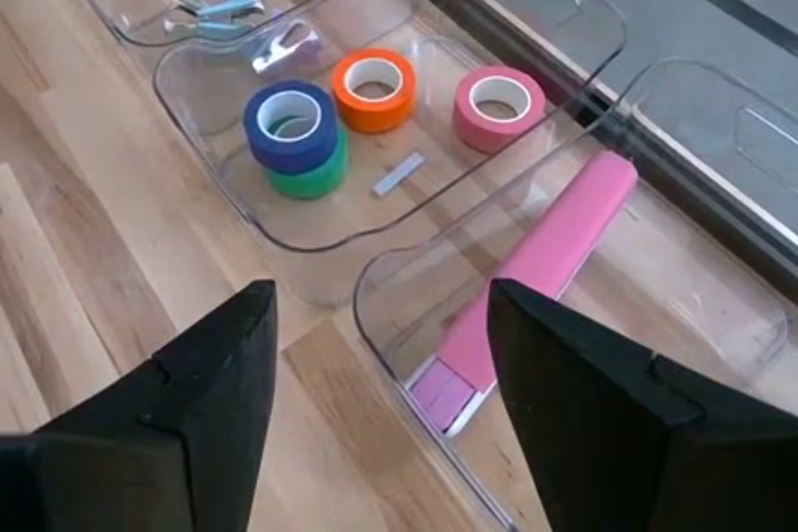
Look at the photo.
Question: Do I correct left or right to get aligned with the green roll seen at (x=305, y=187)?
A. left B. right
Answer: A.

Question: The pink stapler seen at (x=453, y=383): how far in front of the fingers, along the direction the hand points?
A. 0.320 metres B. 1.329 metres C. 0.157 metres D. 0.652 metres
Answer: C.

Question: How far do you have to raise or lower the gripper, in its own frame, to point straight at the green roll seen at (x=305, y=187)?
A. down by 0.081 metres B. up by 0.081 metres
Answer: A.

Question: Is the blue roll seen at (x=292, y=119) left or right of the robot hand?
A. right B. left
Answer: B.

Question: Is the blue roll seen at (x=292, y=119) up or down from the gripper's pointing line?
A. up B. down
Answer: B.

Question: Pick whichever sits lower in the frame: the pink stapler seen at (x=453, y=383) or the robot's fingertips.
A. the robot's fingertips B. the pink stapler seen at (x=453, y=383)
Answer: B.

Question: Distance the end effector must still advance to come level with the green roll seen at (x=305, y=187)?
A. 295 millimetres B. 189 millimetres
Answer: A.

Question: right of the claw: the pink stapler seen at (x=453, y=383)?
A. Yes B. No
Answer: A.

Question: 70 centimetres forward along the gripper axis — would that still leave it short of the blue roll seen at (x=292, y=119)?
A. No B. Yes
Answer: A.

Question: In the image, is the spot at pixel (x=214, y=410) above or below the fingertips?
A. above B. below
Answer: B.

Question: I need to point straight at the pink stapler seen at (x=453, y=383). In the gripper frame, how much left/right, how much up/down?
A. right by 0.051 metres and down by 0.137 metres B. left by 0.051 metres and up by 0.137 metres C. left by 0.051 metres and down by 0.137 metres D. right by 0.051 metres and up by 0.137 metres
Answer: A.

